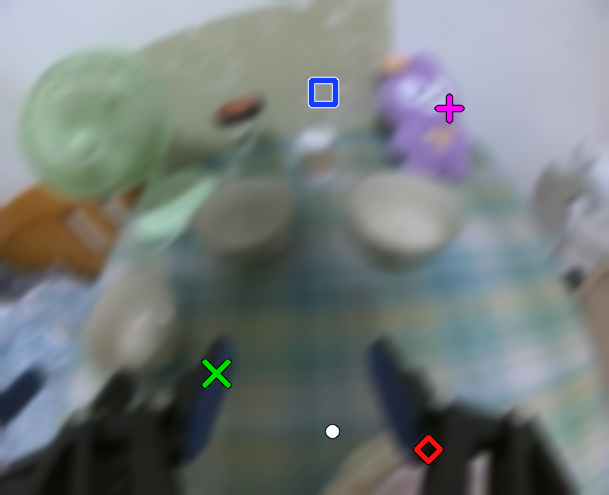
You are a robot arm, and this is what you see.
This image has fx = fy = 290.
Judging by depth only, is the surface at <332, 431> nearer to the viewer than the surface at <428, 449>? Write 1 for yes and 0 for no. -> 0
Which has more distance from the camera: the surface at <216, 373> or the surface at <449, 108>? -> The surface at <449, 108>.
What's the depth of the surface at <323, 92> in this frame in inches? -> 17.8 inches.
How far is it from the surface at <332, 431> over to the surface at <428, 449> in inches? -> 7.5 inches.
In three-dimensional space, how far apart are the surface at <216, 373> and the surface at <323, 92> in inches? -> 19.1 inches.
